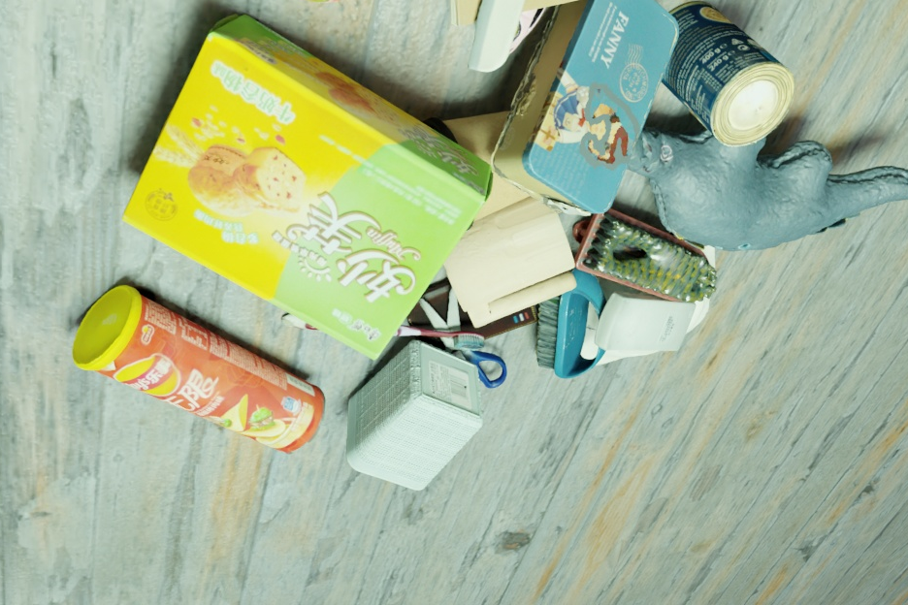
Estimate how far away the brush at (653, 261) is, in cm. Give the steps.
Edges: (573, 232), (716, 281)
Actual size parallel to the image plane ≈ 14.5 cm
Size in pixels = √((716 - 573)² + (281 - 232)²) = 151 px
Focal length ≈ 890 px
Distance from the camera = focal length × actual size / size in pixels = 890 × 14.5 / 151 = 85.5 cm
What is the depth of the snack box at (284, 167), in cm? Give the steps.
Edges: (174, 101), (443, 265)
Actual size parallel to the image plane ≈ 22.2 cm
Size in pixels = √((443 - 174)² + (265 - 101)²) = 315 px
Distance from the camera = focal length × actual size / size in pixels = 890 × 22.2 / 315 = 62.7 cm
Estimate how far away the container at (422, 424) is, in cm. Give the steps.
Edges: (414, 340), (414, 490)
Actual size parallel to the image plane ≈ 14.3 cm
Size in pixels = 490 - 340 = 150 px
Distance from the camera = focal length × actual size / size in pixels = 890 × 14.3 / 150 = 84.8 cm
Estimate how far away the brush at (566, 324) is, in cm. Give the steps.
Edges: (574, 270), (573, 377)
Actual size parallel to the image plane ≈ 10.6 cm
Size in pixels = √((574 - 573)² + (377 - 270)²) = 107 px
Distance from the camera = focal length × actual size / size in pixels = 890 × 10.6 / 107 = 88.2 cm
